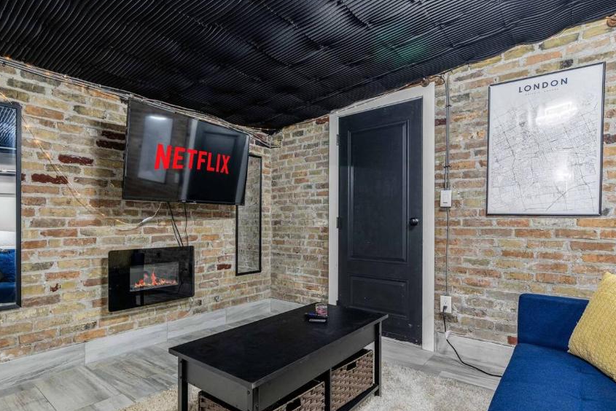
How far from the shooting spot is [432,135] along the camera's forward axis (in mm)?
3022

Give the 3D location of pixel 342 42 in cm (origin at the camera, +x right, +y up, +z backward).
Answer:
(24, 113, -248)

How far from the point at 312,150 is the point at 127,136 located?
77.0 inches

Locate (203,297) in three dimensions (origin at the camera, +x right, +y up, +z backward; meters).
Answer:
(-1.09, -0.97, -3.61)

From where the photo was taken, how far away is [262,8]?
2082 mm

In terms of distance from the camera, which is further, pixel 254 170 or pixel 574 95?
pixel 254 170

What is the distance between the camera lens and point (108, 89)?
295cm

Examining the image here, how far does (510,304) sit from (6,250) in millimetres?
3645

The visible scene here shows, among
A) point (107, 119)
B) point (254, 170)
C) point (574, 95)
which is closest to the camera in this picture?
point (574, 95)

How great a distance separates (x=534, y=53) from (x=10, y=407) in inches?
165

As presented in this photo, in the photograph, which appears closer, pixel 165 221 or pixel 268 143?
pixel 165 221

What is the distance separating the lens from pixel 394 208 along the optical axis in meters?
3.21

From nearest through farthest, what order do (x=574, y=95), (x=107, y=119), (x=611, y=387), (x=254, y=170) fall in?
(x=611, y=387)
(x=574, y=95)
(x=107, y=119)
(x=254, y=170)

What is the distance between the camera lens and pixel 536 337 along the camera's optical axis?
201 centimetres

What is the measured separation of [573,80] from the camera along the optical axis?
7.92ft

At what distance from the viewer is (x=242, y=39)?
2394 mm

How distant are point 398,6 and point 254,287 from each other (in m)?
3.21

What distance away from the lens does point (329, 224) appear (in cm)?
372

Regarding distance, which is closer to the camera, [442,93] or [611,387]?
[611,387]

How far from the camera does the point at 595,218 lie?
2.32 m

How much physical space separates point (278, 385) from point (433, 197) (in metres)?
2.12

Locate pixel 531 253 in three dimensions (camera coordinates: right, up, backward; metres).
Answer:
(1.63, -0.35, -2.53)

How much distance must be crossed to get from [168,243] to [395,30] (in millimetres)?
2647
